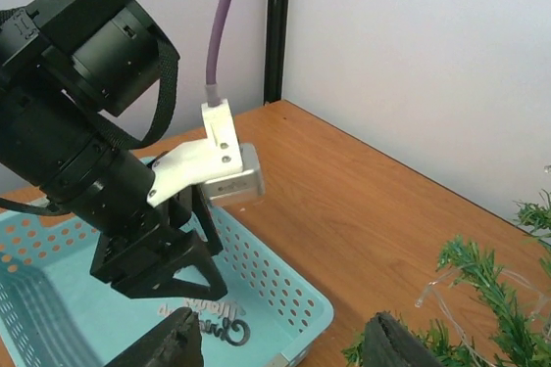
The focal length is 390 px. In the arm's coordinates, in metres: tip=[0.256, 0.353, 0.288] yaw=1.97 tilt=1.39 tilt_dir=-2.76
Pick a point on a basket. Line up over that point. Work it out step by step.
Basket: pixel (63, 324)
Going straight down, the gripper lands: below the picture
Offset right in the picture ≈ -0.202 m
Offset up in the picture ≈ 0.164 m
Picture right, in the arm's axes = (cos(yaw), sin(yaw)) = (cos(1.97), sin(1.97)) = (-0.389, 0.921)
Picture up, in the arm's axes = (-sin(yaw), cos(yaw)) = (-0.921, -0.389)
Move = offset right × picture right + offset up × picture up = -0.202 × (-0.389, 0.921) + 0.164 × (-0.921, -0.389) = (-0.072, -0.250) m
New position = tip + move = (0.256, 0.353) + (-0.072, -0.250) = (0.184, 0.103) m
Length of the move = √((-0.072)² + (-0.250)²) = 0.260 m
Lined up to begin with (within 0.02 m)? 0.260 ≥ 0.02, so no
